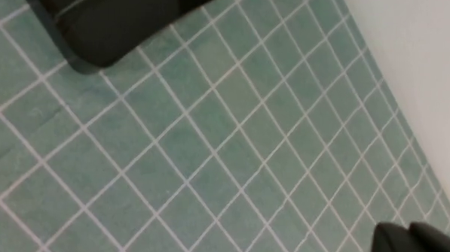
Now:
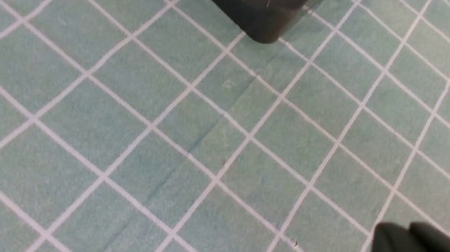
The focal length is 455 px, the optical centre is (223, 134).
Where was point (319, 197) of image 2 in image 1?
[89, 218]
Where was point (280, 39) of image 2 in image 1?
[100, 72]
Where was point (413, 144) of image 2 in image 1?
[186, 178]
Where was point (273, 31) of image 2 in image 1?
[90, 73]
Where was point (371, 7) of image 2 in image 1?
[196, 51]
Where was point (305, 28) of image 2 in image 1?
[128, 65]
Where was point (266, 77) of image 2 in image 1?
[74, 107]
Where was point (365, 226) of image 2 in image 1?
[121, 243]
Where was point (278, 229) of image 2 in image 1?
[44, 243]
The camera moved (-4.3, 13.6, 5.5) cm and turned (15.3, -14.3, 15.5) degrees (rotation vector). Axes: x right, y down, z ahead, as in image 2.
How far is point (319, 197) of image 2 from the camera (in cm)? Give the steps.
Same point in image 1: (89, 218)
Lens distortion: small
Without the rotation = (89, 218) rotated by (-15.3, 14.3, -15.5) degrees = (244, 367)
Parallax in y = 367 - 197 = 170 px
Pixels from centre = 367 - 134 = 233 px
Depth = (focal length * move down - pixels from centre * move ahead) / parallax = (455 * 13.6 - 233 * 5.5) / 170 = (6188 - 1281.5) / 170 = 4906.5 / 170 = 28.9 cm
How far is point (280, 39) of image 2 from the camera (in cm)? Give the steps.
Same point in image 1: (100, 72)
Lens distortion: small
Without the rotation = (100, 72) rotated by (-15.3, 14.3, -15.5) degrees = (220, 213)
Parallax in y = 213 - 39 = 174 px
Pixels from centre = 213 - 134 = 79 px
Depth = (focal length * move down - pixels from centre * move ahead) / parallax = (455 * 13.6 - 79 * 5.5) / 174 = (6188 - 434.5) / 174 = 5753.5 / 174 = 33.1 cm
